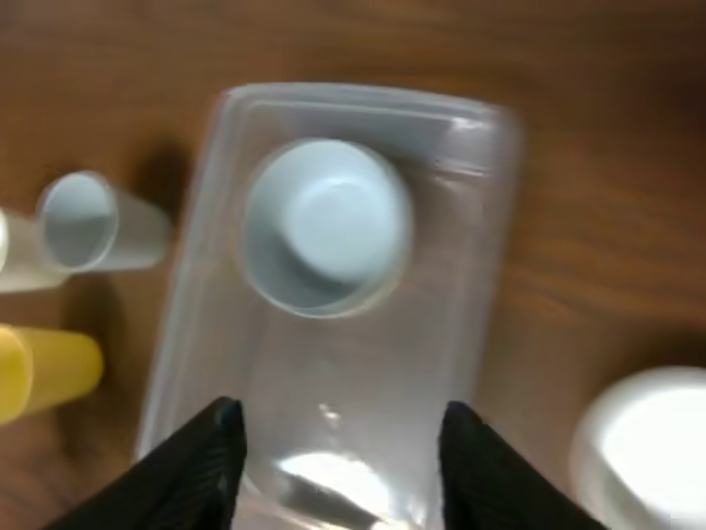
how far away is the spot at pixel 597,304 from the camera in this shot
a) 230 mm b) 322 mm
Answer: b)
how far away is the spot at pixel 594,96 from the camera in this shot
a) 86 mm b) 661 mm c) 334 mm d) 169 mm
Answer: c)
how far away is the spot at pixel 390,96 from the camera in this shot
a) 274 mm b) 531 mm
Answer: a)
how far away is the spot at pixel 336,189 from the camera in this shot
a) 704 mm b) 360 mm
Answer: b)
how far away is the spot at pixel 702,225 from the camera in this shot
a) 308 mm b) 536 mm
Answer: a)
